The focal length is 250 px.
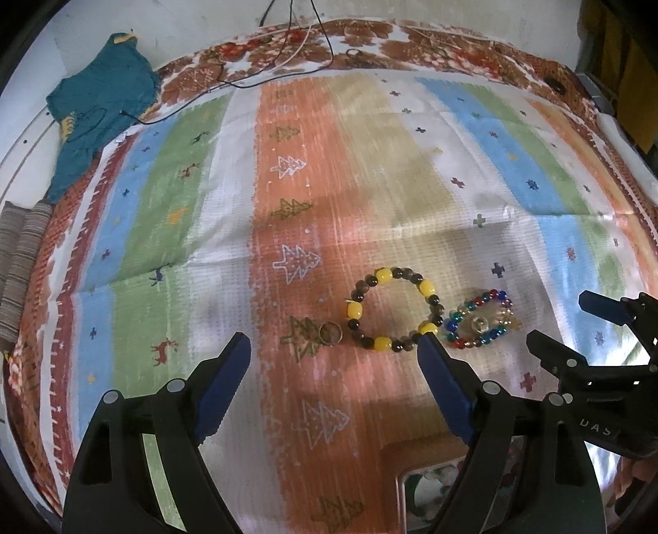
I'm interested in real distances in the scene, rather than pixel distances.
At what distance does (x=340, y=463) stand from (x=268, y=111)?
45.2cm

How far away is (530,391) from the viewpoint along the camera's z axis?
162mm

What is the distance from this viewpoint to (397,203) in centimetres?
24.9

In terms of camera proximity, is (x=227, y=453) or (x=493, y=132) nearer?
(x=227, y=453)

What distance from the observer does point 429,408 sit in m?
0.17

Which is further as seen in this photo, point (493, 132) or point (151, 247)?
point (493, 132)

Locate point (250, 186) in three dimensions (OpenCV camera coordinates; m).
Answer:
(-0.095, -0.097, 0.268)

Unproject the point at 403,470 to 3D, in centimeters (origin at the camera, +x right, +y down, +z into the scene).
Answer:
(3.8, 10.9, 10.2)

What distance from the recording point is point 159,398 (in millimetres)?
61

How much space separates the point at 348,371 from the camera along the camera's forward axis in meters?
0.18

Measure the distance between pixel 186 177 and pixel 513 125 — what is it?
0.57 meters

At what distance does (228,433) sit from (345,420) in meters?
0.09

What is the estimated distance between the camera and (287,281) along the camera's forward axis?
8.55 inches

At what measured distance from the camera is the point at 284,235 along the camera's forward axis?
233 millimetres

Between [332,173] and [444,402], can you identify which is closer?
[444,402]

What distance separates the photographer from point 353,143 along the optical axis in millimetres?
295

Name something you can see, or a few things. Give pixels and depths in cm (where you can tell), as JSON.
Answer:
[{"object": "striped patterned cloth", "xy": [205, 231], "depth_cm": 24.2}, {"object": "small brass-coloured ring", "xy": [330, 332]}]

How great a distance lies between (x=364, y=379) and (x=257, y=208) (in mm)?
197
